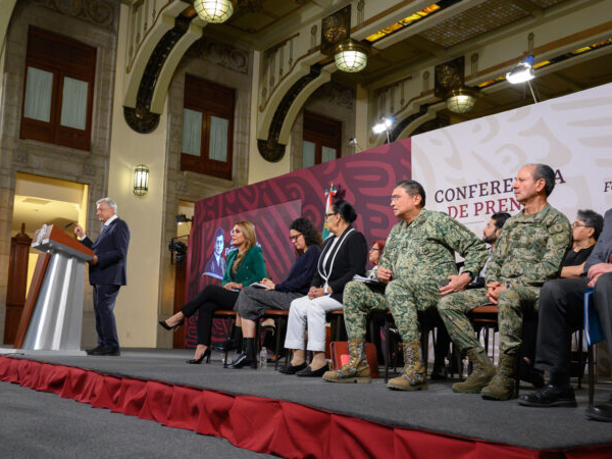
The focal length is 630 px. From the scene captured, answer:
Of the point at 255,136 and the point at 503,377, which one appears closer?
the point at 503,377

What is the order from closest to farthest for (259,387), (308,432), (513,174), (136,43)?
(308,432)
(259,387)
(513,174)
(136,43)

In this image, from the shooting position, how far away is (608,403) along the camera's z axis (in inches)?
73.5

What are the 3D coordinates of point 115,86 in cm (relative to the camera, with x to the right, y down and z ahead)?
(-287, -217, 964)

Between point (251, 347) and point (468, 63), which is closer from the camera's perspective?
point (251, 347)

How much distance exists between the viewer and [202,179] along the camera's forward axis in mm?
10226

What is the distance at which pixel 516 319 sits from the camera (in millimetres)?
2428

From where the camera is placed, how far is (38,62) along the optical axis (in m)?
9.01

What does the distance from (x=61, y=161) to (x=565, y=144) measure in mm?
6923

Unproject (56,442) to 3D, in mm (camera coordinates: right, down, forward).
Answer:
(-838, 716, 2153)

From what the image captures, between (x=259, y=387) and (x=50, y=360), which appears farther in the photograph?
(x=50, y=360)

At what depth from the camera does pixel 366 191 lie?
630cm

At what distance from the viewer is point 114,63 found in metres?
9.68

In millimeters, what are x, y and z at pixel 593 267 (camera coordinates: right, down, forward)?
(1035, 138, 2221)

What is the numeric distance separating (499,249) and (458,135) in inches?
112

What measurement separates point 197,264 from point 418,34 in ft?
16.8

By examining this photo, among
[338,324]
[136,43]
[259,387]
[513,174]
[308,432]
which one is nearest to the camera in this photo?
[308,432]

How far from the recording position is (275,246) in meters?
7.75

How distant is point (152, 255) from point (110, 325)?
464 cm

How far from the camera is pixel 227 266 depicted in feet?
16.8

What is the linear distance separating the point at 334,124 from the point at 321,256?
8496 millimetres

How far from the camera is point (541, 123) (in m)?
4.75

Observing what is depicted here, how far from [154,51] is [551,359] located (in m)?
8.56
